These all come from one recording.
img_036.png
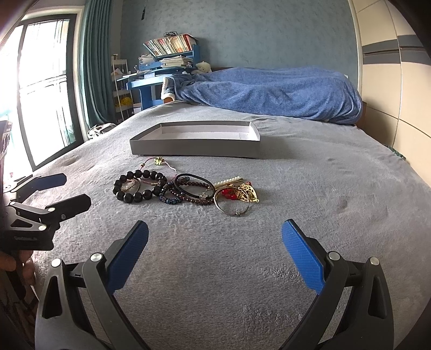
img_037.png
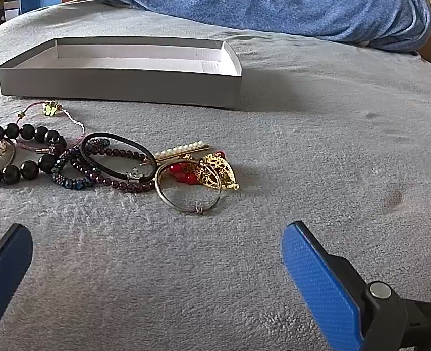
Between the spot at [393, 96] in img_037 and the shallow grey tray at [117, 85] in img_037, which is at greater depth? the spot at [393, 96] in img_037
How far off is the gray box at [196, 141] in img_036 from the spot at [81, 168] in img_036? 0.300 metres
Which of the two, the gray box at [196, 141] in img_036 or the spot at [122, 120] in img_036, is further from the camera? the spot at [122, 120] in img_036
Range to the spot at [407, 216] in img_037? 0.213 metres
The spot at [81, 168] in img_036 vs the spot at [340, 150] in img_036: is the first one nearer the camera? yes
